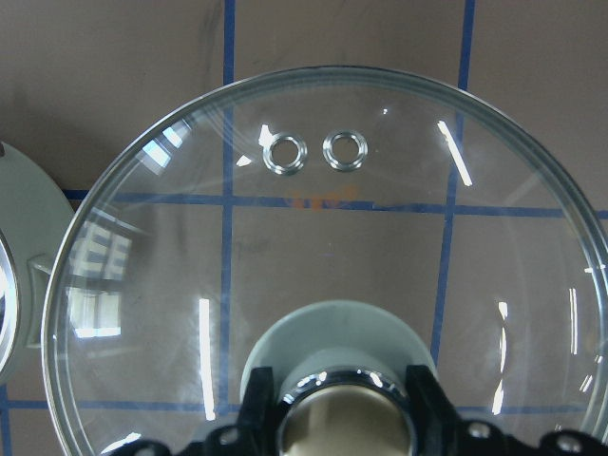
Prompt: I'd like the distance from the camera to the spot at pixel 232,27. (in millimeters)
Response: 429 millimeters.

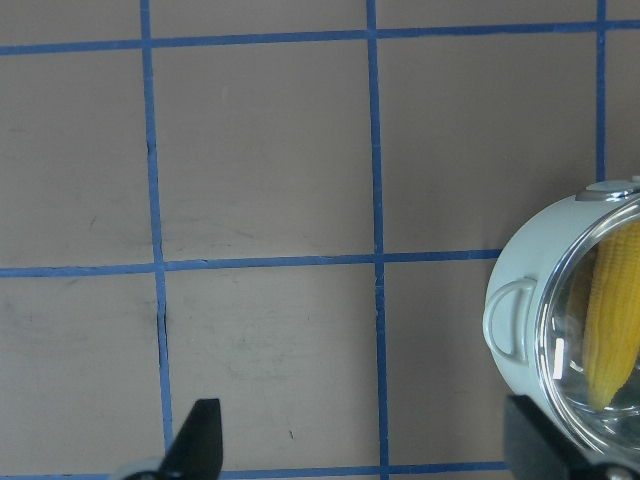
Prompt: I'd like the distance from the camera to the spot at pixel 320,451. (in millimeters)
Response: 517 millimeters.

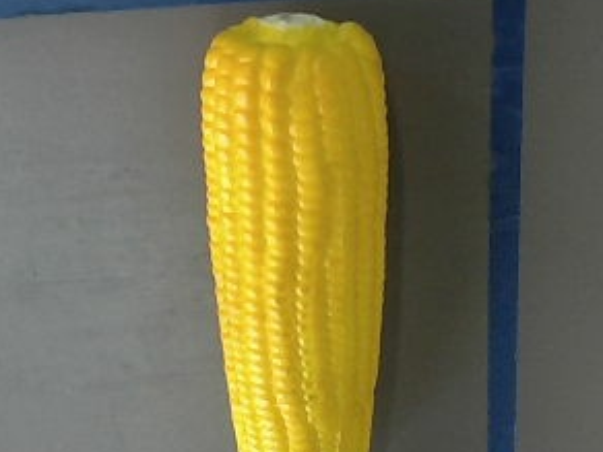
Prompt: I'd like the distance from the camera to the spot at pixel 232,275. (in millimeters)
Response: 266 millimeters.

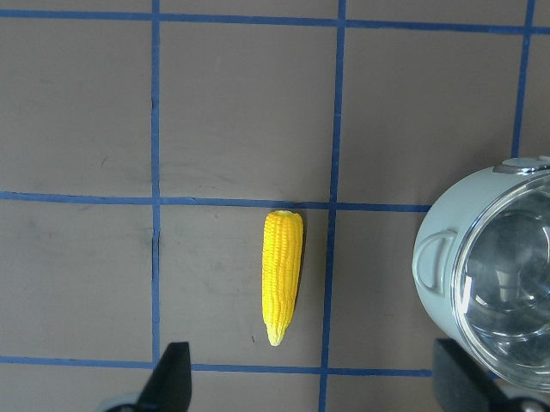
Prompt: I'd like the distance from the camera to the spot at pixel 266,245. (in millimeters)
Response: 509 millimeters.

